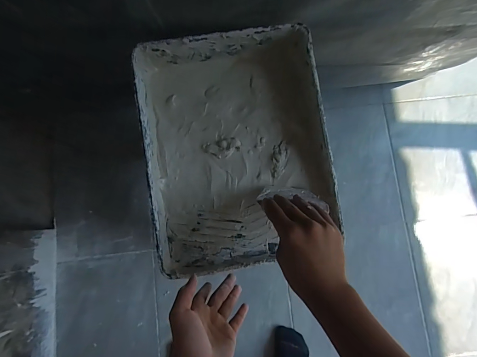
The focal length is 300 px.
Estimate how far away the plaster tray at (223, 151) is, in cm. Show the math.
Edges: (216, 32), (252, 265)
True size ≈ 36.5 cm
Apparent size = sqrt((252 - 216)^2 + (265 - 32)^2) = 236 px
Depth = focal length * true size / apparent size = 300 * 36.5 / 236 = 46.4 cm
